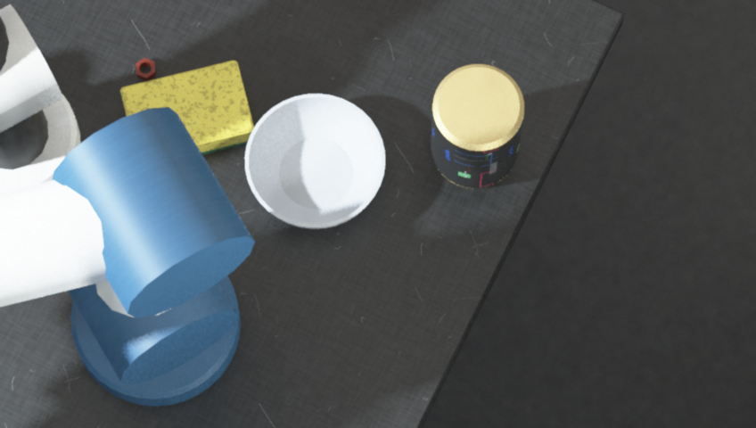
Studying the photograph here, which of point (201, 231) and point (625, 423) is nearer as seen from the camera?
point (201, 231)

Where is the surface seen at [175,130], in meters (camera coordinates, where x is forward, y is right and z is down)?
(1.791, -0.146, -0.060)

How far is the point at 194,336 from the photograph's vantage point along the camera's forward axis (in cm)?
193.7

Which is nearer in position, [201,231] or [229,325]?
[201,231]

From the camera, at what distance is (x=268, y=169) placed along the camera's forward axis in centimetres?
210.2

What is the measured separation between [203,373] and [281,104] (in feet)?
0.776

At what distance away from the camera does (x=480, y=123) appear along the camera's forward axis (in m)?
2.008

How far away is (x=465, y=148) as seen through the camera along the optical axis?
200.6 centimetres

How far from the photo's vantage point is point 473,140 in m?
2.004

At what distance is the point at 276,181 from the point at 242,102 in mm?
72

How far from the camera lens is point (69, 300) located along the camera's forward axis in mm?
2081

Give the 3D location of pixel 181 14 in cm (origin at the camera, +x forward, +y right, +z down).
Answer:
(215.4, -17.0, -17.2)

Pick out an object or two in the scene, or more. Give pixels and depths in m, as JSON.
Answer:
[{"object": "bowl", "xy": [315, 160], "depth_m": 2.111}, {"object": "can", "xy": [476, 126], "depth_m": 2.007}]

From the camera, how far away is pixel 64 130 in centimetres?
208.7

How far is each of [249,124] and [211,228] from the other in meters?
0.348

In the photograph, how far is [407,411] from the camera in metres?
2.053

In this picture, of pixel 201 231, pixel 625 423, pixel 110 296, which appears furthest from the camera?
pixel 625 423

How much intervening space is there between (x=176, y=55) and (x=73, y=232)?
1.332 feet
